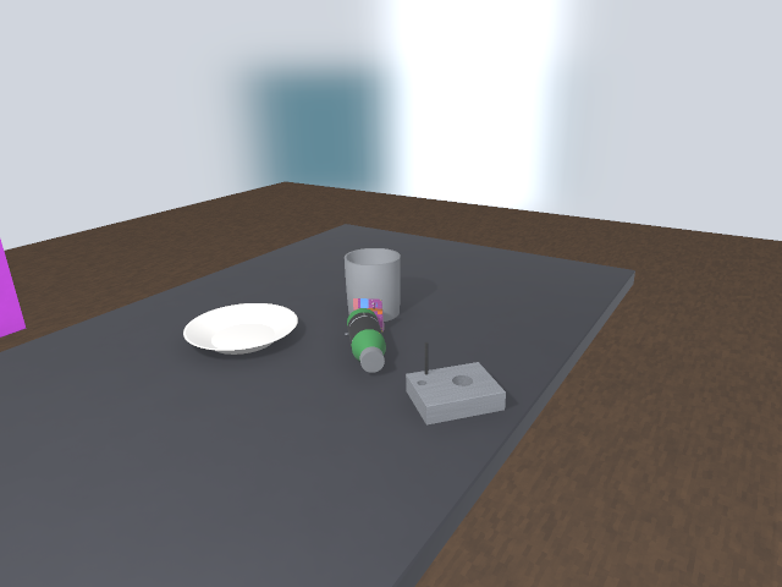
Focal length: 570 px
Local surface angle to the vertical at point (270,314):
59°
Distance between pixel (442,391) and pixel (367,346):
12.8cm
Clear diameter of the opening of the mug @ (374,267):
8.0cm
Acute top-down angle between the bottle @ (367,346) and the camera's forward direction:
8°
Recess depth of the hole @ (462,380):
1.1cm
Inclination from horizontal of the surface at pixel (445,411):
90°
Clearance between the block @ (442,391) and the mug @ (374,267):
20.0cm
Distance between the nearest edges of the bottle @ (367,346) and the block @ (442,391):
4.4cm
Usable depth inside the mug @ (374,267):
9.0cm
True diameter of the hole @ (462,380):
2.5cm
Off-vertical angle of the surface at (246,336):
90°
